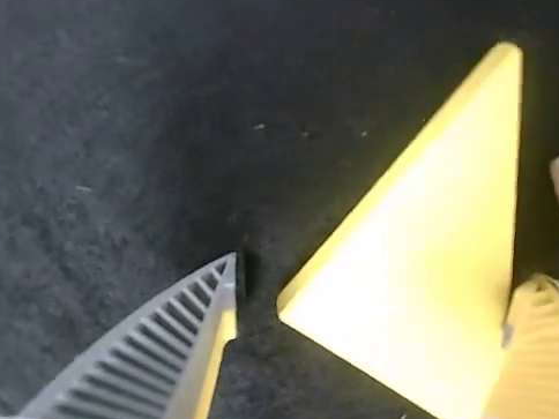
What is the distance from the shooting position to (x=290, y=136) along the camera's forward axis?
104 mm

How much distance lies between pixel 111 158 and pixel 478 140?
0.073m

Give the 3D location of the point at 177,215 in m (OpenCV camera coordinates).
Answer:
(-0.022, 0.001, 0.111)

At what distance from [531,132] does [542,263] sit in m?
0.031

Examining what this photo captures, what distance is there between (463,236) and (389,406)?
0.156 feet

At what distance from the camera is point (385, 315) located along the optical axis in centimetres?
11.9

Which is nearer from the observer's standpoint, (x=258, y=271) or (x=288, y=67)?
(x=288, y=67)

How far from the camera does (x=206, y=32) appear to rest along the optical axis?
95 millimetres

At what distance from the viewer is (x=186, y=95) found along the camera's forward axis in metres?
0.100

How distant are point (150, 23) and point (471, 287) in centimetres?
8.5

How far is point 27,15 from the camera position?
0.093 m

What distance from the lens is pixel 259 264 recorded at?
118 millimetres

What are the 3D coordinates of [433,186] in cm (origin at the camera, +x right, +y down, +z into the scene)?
(3.1, -0.5, 10.7)

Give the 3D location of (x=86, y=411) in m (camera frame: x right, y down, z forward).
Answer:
(-0.030, 0.031, 0.081)

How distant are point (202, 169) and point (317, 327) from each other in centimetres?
4.4

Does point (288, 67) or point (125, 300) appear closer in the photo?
point (288, 67)

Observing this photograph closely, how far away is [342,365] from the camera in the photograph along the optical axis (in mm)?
125

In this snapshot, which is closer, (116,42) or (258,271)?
(116,42)

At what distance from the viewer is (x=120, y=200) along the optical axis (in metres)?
0.109

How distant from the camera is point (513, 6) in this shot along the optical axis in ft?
0.313

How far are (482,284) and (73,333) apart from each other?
93 mm
